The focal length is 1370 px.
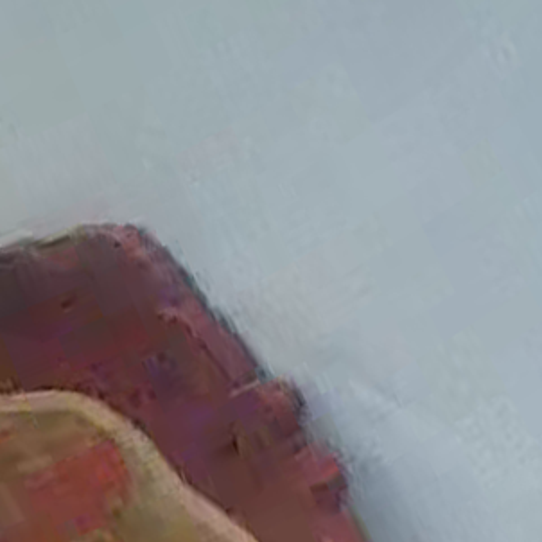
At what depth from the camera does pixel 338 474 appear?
850 mm

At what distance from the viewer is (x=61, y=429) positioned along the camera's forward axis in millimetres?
905

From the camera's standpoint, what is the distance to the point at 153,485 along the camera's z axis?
947mm

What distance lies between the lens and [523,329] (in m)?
0.804

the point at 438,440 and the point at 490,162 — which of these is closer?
the point at 490,162

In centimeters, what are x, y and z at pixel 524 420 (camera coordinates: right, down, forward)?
(15.5, 9.1, 83.0)

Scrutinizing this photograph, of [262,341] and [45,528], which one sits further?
[45,528]

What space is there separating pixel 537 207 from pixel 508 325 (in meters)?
0.080

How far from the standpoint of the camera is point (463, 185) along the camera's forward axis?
737mm

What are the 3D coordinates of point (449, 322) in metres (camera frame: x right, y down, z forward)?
(0.106, 0.030, 0.809)

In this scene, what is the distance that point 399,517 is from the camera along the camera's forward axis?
0.859m

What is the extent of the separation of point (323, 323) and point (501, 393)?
0.122 m

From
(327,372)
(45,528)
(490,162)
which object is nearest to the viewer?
(490,162)

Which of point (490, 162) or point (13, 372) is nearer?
point (490, 162)

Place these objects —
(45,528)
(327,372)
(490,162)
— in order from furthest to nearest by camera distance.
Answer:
(45,528) → (327,372) → (490,162)

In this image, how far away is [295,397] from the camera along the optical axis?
0.820 m

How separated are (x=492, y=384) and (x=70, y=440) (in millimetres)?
283

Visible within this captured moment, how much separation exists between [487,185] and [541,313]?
97mm

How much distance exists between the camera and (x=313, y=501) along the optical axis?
0.861m

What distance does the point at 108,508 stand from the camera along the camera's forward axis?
37.24 inches

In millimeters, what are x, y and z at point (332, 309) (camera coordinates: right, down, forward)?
(35, 22, 783)

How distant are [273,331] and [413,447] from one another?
0.125m

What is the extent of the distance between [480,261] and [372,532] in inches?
7.86
